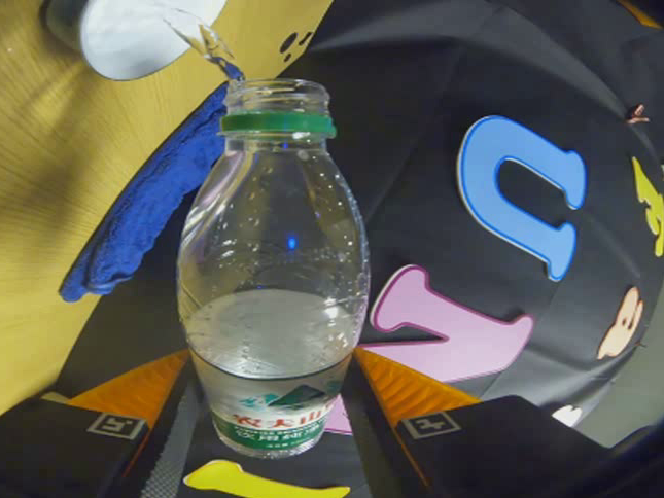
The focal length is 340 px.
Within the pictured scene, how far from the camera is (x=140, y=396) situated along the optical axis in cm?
9.1

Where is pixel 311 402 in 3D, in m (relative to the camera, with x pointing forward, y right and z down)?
(0.115, -0.005, 0.065)

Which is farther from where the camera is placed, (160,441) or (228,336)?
(228,336)

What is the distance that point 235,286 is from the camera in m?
0.094

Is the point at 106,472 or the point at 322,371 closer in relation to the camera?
the point at 106,472

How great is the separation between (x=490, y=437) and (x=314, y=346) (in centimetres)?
6.5

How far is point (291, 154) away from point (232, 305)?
53 mm

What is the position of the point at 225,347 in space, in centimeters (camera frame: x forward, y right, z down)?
(9.9, -3.2, 3.5)

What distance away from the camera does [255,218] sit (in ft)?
0.302

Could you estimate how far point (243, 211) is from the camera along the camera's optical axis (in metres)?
0.092

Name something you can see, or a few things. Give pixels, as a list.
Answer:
- blue cloth (146, 202)
- tilted water bottle (272, 262)
- open teacup (151, 10)

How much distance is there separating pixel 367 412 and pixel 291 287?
56 mm

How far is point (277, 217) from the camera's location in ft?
0.304

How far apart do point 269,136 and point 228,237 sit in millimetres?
35

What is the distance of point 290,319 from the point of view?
0.098m

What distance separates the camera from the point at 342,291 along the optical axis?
0.102 meters

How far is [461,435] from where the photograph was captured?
7.4cm

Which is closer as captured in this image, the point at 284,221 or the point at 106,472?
the point at 106,472
